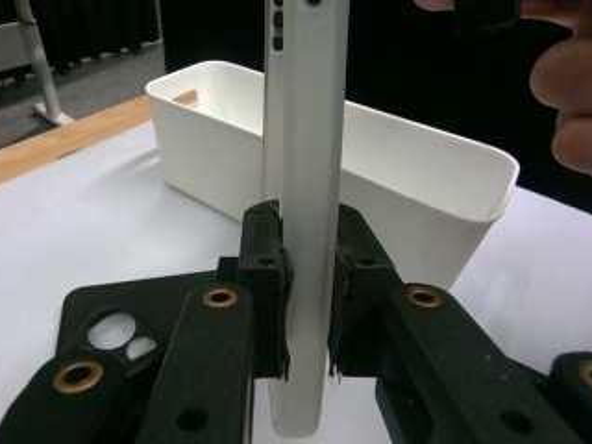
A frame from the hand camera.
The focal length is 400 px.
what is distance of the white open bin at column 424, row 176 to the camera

roughly 33.0 cm

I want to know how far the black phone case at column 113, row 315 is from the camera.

roughly 25.3 cm

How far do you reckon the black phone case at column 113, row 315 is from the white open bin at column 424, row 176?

roughly 25.3 cm

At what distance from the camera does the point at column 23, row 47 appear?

roughly 147.3 cm

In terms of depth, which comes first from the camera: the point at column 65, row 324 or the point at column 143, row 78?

the point at column 65, row 324

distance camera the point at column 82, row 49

roughly 211.3 cm

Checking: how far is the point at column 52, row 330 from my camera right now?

roughly 24.7 cm

